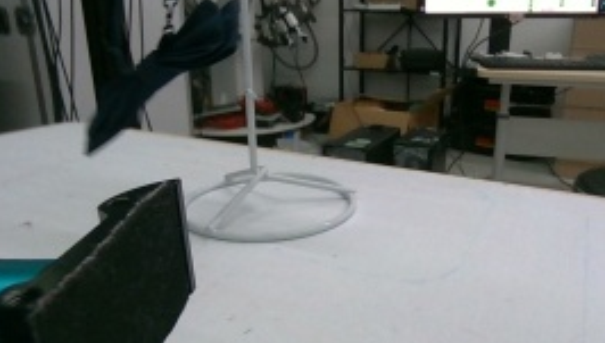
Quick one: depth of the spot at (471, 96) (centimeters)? ~271.9 centimeters
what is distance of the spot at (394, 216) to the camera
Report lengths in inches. ~14.5 inches
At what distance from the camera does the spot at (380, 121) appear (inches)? ~108.6 inches
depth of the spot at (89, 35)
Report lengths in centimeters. ~147.2 centimeters
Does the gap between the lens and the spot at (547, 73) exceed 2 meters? no
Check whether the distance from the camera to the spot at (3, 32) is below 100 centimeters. no
